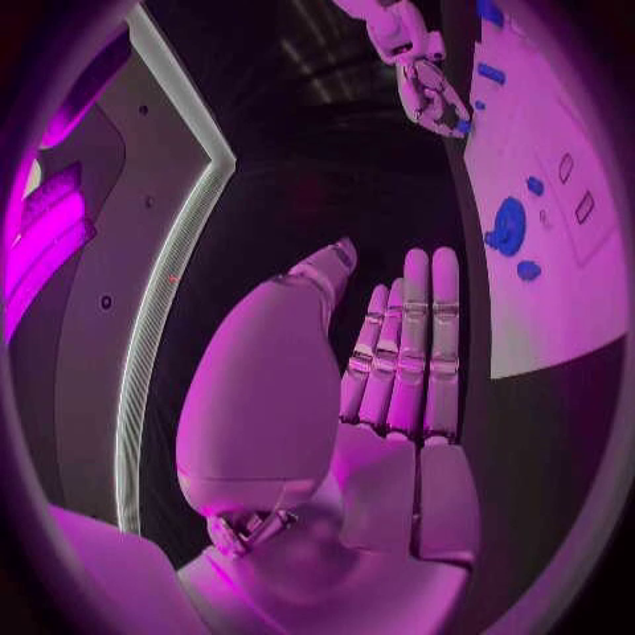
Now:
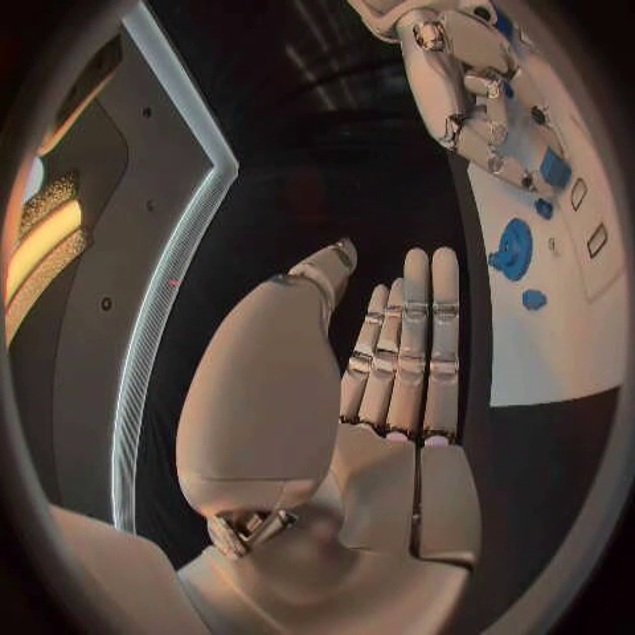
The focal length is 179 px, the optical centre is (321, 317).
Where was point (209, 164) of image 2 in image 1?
[206, 159]
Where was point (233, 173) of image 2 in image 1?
[231, 168]
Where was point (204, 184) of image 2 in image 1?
[201, 179]
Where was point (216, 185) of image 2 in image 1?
[213, 180]
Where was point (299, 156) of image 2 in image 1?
[297, 150]
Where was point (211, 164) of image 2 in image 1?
[208, 159]
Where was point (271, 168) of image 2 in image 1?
[269, 162]
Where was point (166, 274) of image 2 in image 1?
[164, 271]
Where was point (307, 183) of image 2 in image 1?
[305, 176]
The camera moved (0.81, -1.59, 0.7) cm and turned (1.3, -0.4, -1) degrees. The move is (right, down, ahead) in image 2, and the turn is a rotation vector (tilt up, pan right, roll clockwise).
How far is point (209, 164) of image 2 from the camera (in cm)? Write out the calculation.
Match in image 1: (206, 159)
Lens distortion: too large to triangulate
Depth ≈ 131.3 cm
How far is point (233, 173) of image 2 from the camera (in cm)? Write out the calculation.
Match in image 1: (231, 168)
Lens distortion: too large to triangulate
Depth ≈ 150.0 cm
